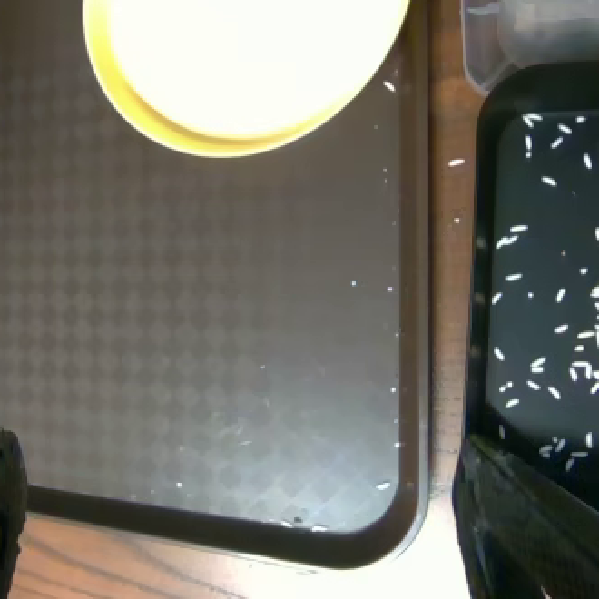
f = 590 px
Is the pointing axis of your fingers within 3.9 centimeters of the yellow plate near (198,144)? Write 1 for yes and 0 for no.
1
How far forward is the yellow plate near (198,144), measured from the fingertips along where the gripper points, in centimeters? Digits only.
25
